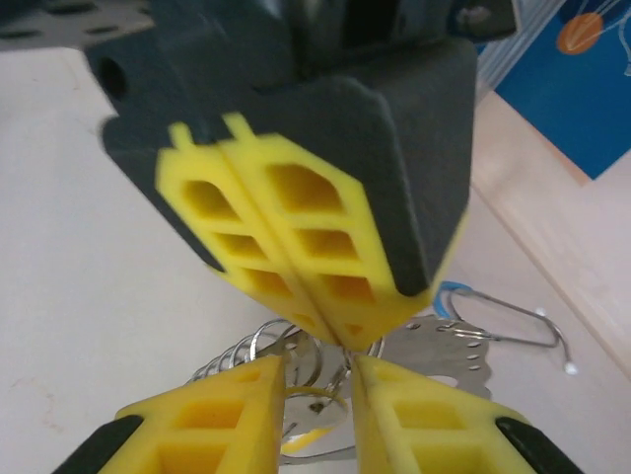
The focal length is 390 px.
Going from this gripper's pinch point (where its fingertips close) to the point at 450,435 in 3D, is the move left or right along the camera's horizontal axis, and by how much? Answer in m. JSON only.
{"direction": "right", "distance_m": 0.020}

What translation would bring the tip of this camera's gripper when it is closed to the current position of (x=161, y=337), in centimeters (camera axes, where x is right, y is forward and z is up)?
(-10.1, 15.7, -3.1)

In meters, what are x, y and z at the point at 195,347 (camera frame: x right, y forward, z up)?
(-0.078, 0.256, -0.073)

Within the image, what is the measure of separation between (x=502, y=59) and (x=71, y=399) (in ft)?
2.513

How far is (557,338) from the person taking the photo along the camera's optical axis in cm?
45.6

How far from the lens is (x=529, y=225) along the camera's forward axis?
629 millimetres

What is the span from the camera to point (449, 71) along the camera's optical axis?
6.0 centimetres

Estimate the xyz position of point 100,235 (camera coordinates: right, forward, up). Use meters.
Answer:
(-0.156, 0.282, 0.001)

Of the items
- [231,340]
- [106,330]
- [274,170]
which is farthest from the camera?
[231,340]

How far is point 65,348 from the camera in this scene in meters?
0.221

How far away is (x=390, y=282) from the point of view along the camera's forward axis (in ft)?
0.199

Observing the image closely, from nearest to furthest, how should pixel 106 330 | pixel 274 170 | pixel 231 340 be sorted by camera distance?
pixel 274 170
pixel 106 330
pixel 231 340

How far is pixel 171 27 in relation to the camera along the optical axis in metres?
0.043

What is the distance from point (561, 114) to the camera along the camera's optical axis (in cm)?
60.0

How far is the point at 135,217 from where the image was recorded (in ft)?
1.007

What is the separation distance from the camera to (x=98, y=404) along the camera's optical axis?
209 mm

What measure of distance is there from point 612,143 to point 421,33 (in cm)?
62.9

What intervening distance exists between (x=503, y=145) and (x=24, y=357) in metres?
0.718

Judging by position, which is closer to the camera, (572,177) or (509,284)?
(509,284)

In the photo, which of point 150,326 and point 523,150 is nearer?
point 150,326

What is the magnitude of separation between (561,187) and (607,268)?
13.6 cm

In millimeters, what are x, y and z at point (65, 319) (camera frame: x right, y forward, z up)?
(-150, 232, -50)

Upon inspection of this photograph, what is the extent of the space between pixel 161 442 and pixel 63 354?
0.203m

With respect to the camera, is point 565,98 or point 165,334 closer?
point 165,334

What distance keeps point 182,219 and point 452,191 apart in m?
0.048

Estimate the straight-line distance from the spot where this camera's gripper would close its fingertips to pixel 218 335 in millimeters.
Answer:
192

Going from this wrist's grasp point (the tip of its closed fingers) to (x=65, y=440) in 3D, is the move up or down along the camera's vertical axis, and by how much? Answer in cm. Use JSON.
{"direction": "down", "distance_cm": 6.9}
